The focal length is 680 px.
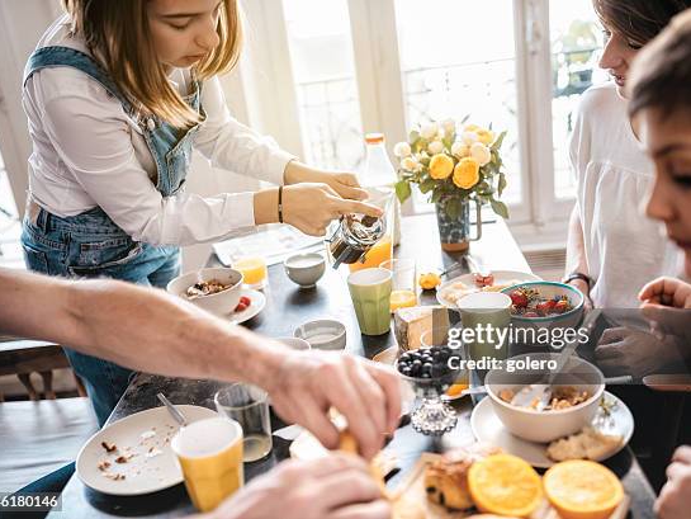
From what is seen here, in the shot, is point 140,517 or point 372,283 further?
point 372,283

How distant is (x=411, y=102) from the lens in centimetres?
282

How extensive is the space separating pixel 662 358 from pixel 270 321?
0.85 m

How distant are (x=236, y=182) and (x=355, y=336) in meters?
1.35

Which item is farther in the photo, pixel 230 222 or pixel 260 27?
pixel 260 27

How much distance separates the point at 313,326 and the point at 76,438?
81 centimetres

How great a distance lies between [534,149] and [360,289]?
1.65 meters

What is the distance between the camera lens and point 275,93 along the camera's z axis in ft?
9.03

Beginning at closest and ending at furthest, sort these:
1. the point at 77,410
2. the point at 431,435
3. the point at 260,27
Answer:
the point at 431,435 < the point at 77,410 < the point at 260,27

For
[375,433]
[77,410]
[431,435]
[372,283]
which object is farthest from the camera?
[77,410]

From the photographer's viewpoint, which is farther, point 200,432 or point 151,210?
point 151,210

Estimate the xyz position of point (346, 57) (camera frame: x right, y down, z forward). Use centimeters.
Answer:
(1, -81, 274)

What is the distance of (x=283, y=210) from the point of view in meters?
1.60

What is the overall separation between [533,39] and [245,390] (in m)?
2.07

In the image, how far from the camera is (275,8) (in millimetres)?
2635

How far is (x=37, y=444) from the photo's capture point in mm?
1792

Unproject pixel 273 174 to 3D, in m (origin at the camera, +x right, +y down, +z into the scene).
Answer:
(-0.20, -0.24, 1.92)

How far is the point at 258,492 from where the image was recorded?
0.74 meters

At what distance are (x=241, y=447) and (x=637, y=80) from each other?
2.23 ft

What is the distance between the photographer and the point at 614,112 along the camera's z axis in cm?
168

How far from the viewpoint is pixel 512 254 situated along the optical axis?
1.79 meters

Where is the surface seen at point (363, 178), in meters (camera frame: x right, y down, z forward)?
(0.05, -0.23, 1.91)

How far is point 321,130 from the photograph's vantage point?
287 cm
